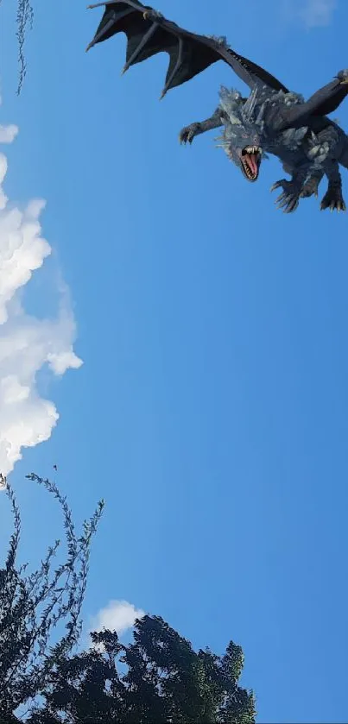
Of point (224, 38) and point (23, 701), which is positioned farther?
point (23, 701)

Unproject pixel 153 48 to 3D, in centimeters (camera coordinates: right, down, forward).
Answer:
(-37, -564, 1220)

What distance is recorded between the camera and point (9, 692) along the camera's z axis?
15.6 meters

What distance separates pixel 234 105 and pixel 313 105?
1.12 m

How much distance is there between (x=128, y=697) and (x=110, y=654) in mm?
1642

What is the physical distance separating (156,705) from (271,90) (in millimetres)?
12569

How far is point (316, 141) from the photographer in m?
9.70

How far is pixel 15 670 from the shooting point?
1596 centimetres

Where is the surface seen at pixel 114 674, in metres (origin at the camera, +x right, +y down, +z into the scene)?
(-1.42, 7.45, 16.16)

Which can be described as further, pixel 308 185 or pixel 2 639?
pixel 2 639

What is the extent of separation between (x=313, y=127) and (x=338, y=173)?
99cm

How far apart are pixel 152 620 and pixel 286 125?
12861 millimetres

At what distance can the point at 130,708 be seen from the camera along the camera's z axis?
587 inches

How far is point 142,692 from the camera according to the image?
15195 mm

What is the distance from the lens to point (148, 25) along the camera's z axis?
39.8ft

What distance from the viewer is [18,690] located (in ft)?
51.6

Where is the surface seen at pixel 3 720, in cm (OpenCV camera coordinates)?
(-343, 723, 1367)

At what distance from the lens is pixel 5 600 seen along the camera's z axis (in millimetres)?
16797

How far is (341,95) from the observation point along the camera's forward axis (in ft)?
31.2

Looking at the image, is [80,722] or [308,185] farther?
[80,722]

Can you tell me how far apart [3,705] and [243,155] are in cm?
1310
